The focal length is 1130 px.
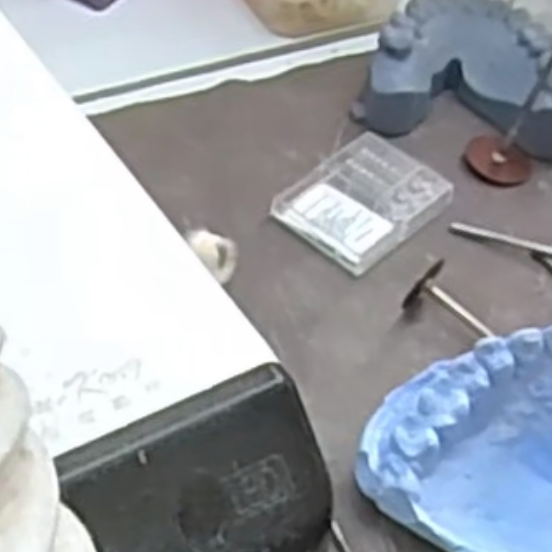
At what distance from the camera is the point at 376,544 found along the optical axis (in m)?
0.26

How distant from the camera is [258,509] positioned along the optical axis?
0.20 meters

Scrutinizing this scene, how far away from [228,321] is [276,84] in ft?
0.57

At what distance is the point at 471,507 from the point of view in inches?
10.20

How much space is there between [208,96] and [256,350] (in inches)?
6.76

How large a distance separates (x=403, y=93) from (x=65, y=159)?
14.2 cm

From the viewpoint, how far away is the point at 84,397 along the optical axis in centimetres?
19.5

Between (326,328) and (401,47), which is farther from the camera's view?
(401,47)

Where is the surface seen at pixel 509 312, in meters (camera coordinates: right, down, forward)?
(0.063, 0.010, 0.312)

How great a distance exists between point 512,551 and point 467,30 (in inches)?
7.31

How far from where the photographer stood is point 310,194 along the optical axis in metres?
0.33

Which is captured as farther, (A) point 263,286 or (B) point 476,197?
(B) point 476,197

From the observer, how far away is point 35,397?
195mm

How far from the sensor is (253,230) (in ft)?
1.06

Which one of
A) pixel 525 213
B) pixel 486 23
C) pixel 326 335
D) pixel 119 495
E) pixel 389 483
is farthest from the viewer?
pixel 486 23

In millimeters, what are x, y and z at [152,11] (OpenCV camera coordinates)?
(-44, -95, 400)

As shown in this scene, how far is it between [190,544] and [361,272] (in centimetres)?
13.8

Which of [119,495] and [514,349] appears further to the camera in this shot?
[514,349]

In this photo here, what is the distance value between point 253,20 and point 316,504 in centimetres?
23.7

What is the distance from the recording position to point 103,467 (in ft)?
0.61

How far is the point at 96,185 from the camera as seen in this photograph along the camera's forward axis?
0.24 meters

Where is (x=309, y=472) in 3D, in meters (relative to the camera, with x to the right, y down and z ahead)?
(0.006, 0.035, 0.205)

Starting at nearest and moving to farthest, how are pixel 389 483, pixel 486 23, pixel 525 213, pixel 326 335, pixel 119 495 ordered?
pixel 119 495 → pixel 389 483 → pixel 326 335 → pixel 525 213 → pixel 486 23
